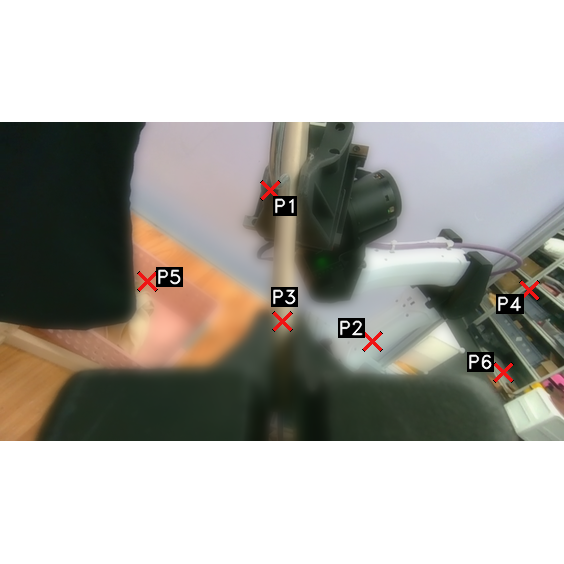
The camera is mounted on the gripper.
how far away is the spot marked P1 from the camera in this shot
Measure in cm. The spot marked P1 sits about 17.5cm away.
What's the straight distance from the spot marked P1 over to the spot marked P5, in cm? I get 49.8cm.
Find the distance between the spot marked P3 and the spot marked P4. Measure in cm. Estimated: 530.8cm.
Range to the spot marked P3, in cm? Around 12.6cm.
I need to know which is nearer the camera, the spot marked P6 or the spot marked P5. The spot marked P5 is nearer.
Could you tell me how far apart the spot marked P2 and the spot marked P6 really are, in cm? Somewhere around 439.4cm.
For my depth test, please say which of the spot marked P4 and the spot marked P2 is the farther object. The spot marked P4 is the farther one.
